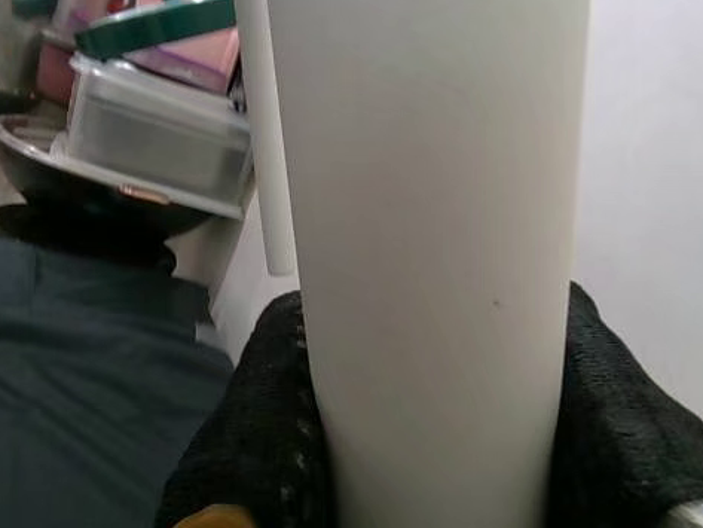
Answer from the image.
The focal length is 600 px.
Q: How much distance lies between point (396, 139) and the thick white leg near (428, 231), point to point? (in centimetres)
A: 0.9 cm.
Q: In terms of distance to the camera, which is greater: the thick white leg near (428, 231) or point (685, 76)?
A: Point (685, 76).
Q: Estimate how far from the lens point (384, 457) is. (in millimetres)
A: 61 mm.
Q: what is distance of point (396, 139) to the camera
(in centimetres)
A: 5.5 cm.
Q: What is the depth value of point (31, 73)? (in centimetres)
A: 91.8 cm.
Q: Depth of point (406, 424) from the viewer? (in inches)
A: 2.3 in.
